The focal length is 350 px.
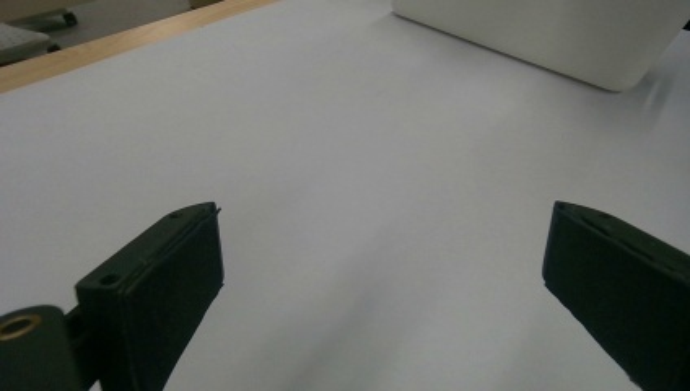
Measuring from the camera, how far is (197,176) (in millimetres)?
233

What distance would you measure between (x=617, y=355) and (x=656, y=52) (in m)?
0.323

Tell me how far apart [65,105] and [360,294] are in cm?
28.0

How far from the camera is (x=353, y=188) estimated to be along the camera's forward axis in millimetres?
231

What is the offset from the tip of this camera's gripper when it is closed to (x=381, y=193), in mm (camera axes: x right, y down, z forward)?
(14, -9, 115)

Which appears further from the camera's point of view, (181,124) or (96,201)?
(181,124)

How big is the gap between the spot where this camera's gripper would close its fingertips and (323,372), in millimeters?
84

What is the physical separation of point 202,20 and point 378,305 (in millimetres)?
422

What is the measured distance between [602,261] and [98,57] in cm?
45.7

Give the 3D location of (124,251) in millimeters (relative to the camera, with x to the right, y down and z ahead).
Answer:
(-43, 11, 69)

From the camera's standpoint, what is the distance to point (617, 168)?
0.252 meters

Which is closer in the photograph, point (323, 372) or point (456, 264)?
point (323, 372)

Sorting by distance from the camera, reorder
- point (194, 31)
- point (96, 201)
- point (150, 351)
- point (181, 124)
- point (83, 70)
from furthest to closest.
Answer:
point (194, 31) → point (83, 70) → point (181, 124) → point (96, 201) → point (150, 351)

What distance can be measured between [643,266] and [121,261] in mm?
98

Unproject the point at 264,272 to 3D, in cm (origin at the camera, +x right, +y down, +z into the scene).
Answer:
(-4.3, 4.1, 18.7)

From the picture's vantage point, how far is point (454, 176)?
241 millimetres

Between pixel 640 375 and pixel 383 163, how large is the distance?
19.0 cm

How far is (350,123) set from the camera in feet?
0.909

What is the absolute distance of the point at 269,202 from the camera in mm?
220

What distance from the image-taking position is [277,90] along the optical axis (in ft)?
1.001

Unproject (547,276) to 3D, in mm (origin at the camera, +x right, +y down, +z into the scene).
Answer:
(53, 21, 93)

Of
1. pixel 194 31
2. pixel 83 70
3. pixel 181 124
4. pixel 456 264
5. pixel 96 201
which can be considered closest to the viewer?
pixel 456 264

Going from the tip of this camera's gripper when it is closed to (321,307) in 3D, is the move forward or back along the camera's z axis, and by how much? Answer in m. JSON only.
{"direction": "forward", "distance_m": 0.062}

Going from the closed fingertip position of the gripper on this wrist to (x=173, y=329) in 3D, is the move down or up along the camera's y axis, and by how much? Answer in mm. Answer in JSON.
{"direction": "down", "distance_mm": 20}

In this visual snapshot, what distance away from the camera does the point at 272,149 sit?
0.833ft

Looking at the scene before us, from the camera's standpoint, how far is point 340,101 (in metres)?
0.296

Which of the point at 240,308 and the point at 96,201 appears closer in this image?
the point at 240,308
